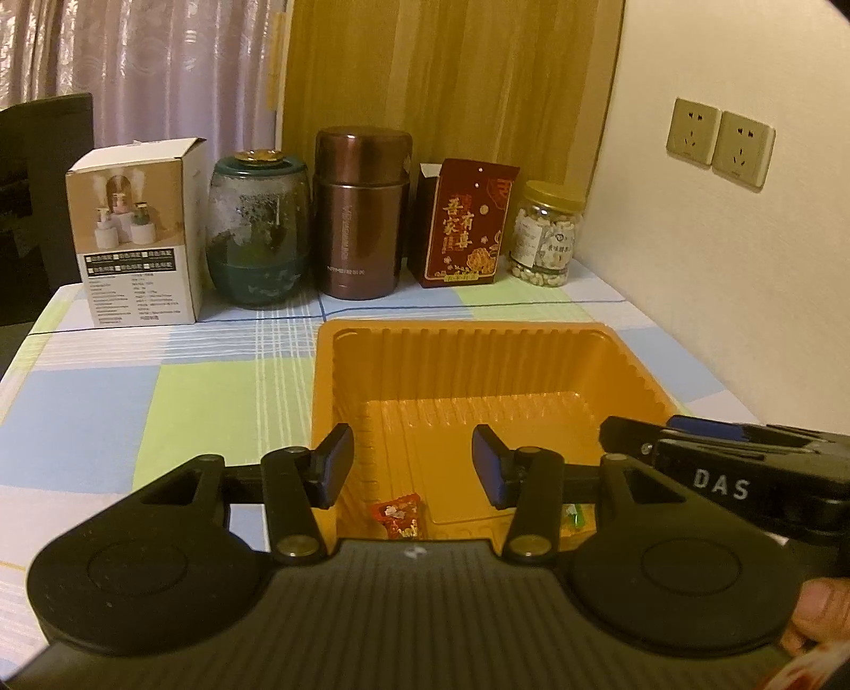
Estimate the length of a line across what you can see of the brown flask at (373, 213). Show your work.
Actual size ≈ 10.6 cm
Edge pixels: (314, 210), (406, 216)
Size in the image = √((406 - 314)² + (216 - 210)²) = 92 px
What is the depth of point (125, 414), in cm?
26.4
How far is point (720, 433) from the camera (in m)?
0.151
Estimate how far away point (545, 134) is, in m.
0.527
